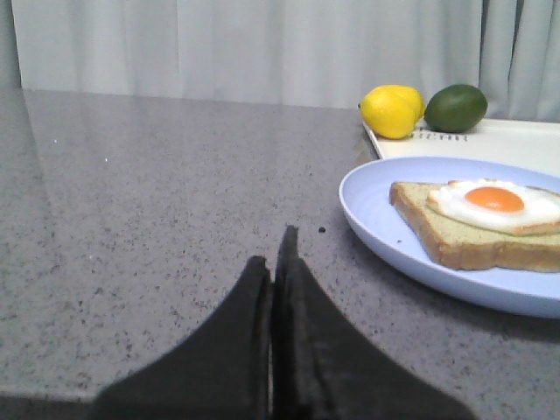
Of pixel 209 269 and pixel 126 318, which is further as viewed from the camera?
pixel 209 269

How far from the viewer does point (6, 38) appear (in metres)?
0.75

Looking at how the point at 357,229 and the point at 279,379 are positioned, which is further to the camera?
the point at 357,229

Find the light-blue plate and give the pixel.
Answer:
[376, 227]

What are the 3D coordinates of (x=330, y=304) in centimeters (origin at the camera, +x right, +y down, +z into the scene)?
(1.1, 2.5, 9.4)

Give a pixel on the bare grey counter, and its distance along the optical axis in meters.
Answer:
(158,201), 0.377 meters

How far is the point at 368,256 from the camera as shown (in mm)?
309

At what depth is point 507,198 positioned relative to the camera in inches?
12.45

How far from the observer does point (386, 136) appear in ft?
1.90

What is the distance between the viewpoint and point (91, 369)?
0.20 metres

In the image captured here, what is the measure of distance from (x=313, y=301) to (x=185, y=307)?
0.558 feet

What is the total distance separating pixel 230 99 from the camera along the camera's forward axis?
2.552ft

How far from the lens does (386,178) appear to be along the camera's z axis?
0.40 m

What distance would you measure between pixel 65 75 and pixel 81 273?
622 millimetres

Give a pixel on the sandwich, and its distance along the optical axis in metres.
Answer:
[477, 223], 0.300 metres

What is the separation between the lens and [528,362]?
0.22 m

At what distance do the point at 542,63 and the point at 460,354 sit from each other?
2.247 feet

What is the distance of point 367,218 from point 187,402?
0.31 meters

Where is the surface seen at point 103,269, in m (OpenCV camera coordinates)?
(-0.114, 0.051, 0.278)

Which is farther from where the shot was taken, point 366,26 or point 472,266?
point 366,26
